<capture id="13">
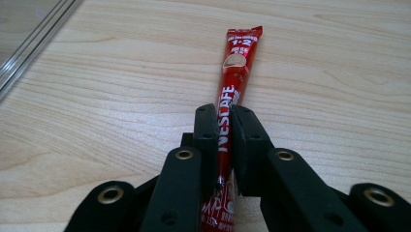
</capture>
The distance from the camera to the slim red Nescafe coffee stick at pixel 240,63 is 12.5cm.
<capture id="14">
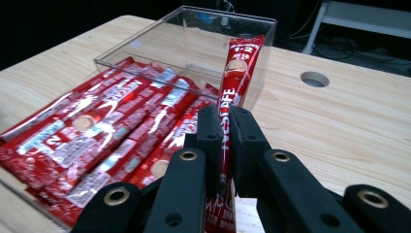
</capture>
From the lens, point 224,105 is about 11.2cm away.
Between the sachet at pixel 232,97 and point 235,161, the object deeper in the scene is the sachet at pixel 232,97.
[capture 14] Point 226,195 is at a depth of 8.8cm.
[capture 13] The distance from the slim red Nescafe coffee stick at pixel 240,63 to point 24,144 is 13.4cm.
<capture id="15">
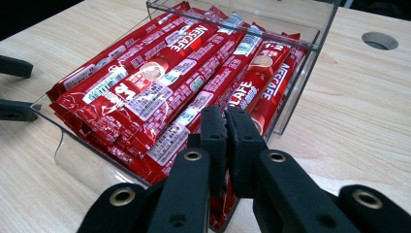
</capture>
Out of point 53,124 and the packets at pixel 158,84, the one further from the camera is point 53,124.
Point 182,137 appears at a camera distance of 12.0cm.
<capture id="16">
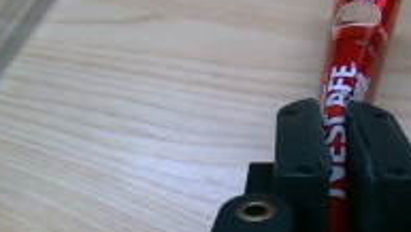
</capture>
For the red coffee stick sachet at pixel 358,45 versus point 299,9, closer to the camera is the red coffee stick sachet at pixel 358,45.
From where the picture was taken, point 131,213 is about 15.2cm away.
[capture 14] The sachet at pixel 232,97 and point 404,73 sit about 191.8cm from each other.
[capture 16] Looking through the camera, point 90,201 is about 15.7cm away.
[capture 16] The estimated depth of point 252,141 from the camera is 15.8cm.
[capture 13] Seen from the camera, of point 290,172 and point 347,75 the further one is point 347,75.
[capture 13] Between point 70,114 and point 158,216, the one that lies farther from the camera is point 70,114.
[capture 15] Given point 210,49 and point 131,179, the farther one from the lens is point 210,49.
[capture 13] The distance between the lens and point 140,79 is 14.4cm.
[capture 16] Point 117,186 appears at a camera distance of 15.8cm.
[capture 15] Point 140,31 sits 18.0cm from the camera.
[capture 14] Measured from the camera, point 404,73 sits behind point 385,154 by 117.5cm.
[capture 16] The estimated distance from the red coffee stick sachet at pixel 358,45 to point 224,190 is 6.3cm.
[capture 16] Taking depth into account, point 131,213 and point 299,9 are 10.5cm apart.
